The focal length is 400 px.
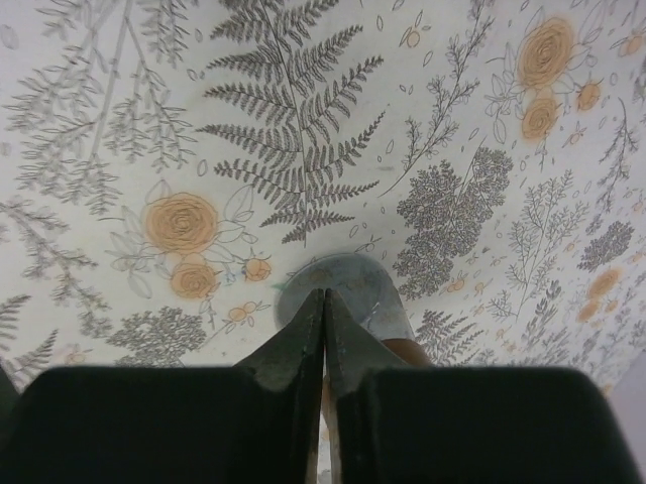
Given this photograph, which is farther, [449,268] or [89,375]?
[449,268]

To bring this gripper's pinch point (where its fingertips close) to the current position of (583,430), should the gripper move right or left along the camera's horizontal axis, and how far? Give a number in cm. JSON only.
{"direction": "right", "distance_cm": 2.1}

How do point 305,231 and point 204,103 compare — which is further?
point 305,231

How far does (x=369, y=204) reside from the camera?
0.257 metres

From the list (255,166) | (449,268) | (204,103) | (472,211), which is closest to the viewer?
(204,103)

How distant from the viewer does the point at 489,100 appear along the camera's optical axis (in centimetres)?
24.2

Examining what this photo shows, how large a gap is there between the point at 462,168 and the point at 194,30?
0.182 metres

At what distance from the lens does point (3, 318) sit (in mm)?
217

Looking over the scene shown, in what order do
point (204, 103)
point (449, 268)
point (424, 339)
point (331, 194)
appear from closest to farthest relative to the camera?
point (204, 103) → point (331, 194) → point (449, 268) → point (424, 339)

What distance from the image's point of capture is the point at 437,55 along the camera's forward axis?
21.5cm

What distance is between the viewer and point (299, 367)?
75 mm

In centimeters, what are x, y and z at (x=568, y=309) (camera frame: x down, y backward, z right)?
(6.8, -42.3, 26.1)

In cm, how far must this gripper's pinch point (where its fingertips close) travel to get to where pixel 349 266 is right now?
13.4

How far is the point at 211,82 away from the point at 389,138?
10.4 cm

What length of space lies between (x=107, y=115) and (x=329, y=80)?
0.353ft

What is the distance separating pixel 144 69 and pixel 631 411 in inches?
30.21

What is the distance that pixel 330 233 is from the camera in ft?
0.852

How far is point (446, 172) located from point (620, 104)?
142 mm

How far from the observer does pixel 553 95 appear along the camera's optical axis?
25.6 cm

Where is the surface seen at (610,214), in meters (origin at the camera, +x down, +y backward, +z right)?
(-0.029, -0.351, 0.254)

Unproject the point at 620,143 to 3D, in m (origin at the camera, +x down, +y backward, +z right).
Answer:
(-0.080, -0.303, 0.227)

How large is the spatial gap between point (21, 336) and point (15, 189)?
3.78 inches

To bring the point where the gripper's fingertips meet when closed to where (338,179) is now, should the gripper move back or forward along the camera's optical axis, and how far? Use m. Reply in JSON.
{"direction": "forward", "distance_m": 0.089}

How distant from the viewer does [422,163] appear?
0.252m

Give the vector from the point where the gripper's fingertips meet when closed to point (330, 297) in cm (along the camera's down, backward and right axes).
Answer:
(-0.3, 2.0, 0.3)

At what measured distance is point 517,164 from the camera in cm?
28.0

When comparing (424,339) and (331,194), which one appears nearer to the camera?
(331,194)
